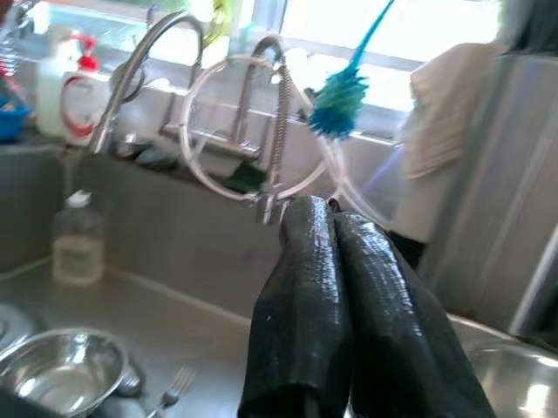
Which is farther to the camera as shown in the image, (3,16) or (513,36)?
(3,16)

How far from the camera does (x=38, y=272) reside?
63.3 cm

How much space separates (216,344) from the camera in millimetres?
557

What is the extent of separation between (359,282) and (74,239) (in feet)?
2.162

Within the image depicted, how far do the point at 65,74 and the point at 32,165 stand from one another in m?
0.177

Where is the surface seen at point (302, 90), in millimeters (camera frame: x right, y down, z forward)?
(32, -149, 466)

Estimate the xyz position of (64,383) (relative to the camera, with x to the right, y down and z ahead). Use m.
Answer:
(-0.269, 0.227, 0.433)

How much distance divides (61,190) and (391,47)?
64.4 cm

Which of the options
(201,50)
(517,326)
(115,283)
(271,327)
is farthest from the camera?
(115,283)

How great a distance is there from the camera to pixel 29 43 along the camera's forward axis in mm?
764

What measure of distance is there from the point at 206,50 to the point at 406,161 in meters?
0.379

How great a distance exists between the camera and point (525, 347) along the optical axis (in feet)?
0.799

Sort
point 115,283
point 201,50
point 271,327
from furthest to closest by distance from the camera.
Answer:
point 115,283
point 201,50
point 271,327

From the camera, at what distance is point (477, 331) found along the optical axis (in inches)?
10.47

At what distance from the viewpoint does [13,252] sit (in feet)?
1.982

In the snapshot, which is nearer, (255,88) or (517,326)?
(517,326)

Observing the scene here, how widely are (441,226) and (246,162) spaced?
1.220 feet

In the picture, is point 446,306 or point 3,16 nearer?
point 446,306

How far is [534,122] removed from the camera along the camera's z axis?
0.274m

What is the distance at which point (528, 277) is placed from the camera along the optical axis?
0.296 metres

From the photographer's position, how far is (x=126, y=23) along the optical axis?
2.334 ft

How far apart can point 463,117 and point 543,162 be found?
12.8 centimetres

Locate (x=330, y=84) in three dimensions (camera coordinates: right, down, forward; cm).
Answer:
(6.2, -14.3, 42.7)
